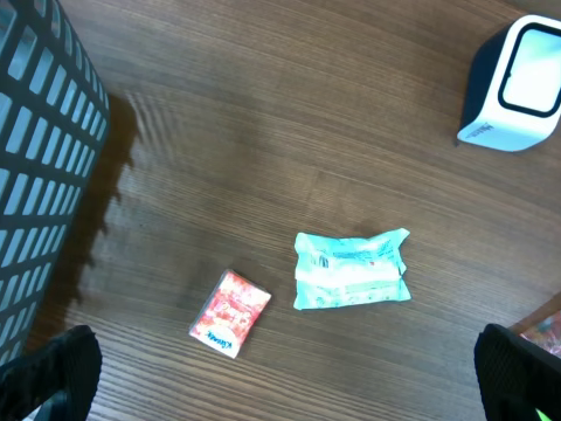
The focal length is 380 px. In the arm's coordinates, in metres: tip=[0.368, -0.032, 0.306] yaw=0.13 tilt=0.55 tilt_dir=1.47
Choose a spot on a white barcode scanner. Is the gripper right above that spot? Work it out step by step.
White barcode scanner: at (528, 59)
Where the gripper would land: (247, 264)
Offset right in the picture ≈ 0.278 m
Offset up in the picture ≈ 0.212 m
Picture right, in the arm's axes = (cos(yaw), sin(yaw)) = (cos(0.13), sin(0.13)) = (0.992, 0.130)
Picture up, in the arm's axes = (-sin(yaw), cos(yaw)) = (-0.130, 0.992)
Move = offset right · picture right + offset up · picture up = 0.278 · (0.992, 0.130) + 0.212 · (-0.130, 0.992) = (0.248, 0.246) m
Goal = tip + move = (0.368, -0.032) + (0.248, 0.246) = (0.616, 0.214) m
Length of the move = √(0.248² + 0.246²) = 0.349 m
Lined up (within 0.02 m)? 0.349 ≥ 0.02, so no
